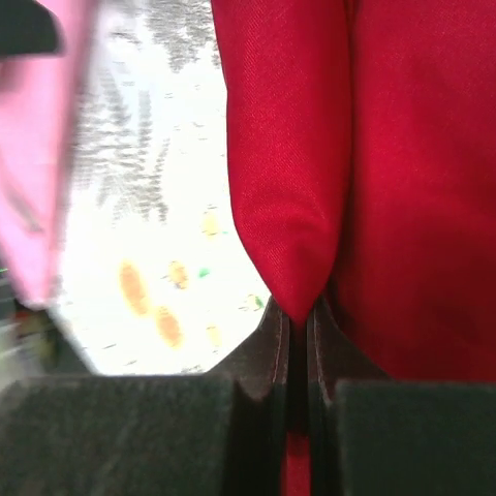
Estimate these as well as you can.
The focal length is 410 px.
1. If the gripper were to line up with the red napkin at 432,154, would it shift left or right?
Right
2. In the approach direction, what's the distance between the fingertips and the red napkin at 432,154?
~16mm
